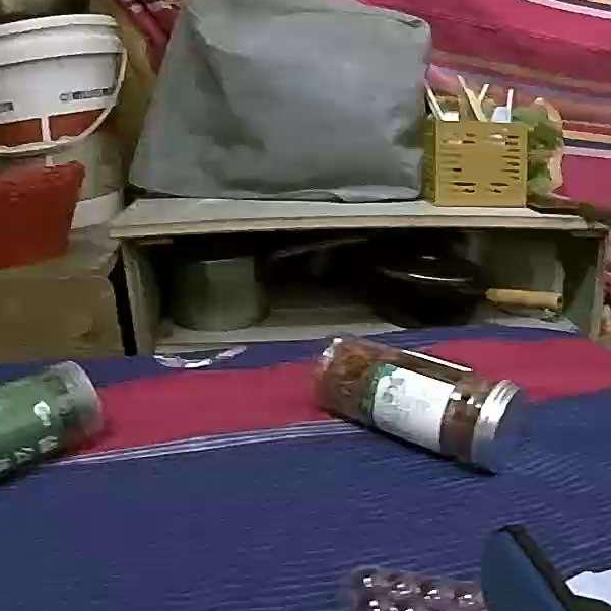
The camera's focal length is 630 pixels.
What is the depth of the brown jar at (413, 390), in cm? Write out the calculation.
Physical span ≈ 5.6 cm
Opposite edges: (399, 438), (425, 356)
Span in the image = √((425 − 399)² + (438 − 356)²) = 86 px
Depth = focal length × physical span ÷ span in the image = 630 × 5.6 ÷ 86 = 41.0 cm
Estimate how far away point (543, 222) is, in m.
0.81
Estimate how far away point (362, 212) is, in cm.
85.3
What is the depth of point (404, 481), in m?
0.37
